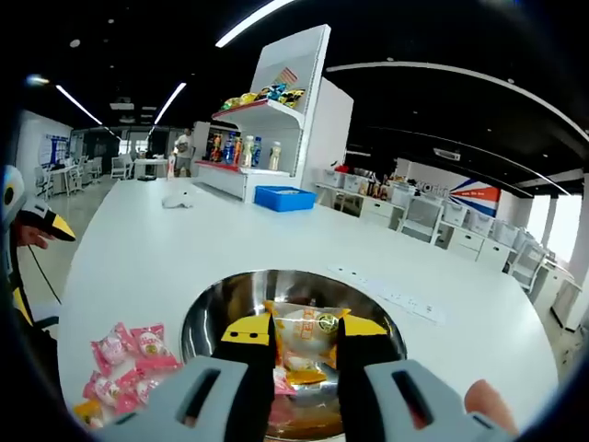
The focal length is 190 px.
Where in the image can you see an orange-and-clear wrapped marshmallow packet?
[306, 343]

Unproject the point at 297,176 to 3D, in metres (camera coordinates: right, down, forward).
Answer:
(-0.033, -0.276, 1.161)

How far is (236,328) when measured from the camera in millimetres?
79

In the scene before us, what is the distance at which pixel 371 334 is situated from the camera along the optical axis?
78mm

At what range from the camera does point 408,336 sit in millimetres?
244

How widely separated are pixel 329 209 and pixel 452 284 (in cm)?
79.2

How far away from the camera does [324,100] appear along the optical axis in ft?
8.61

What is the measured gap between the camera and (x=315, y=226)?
0.74 m

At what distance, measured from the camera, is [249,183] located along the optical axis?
915mm

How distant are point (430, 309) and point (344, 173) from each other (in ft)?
8.15

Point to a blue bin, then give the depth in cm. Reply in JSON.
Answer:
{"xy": [285, 197], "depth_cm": 86.5}

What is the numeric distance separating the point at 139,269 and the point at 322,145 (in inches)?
117.14

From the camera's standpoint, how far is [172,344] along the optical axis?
16.3 cm

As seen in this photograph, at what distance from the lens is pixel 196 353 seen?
0.349 feet

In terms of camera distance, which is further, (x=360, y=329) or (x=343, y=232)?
(x=343, y=232)

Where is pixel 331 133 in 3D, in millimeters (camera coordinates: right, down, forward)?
(477, -1475, 2973)

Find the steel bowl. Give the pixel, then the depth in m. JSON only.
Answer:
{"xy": [216, 308], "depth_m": 0.166}

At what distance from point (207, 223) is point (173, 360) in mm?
497

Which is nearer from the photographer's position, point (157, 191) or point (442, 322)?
point (442, 322)

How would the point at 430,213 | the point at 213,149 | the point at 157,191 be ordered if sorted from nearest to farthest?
the point at 157,191 < the point at 213,149 < the point at 430,213
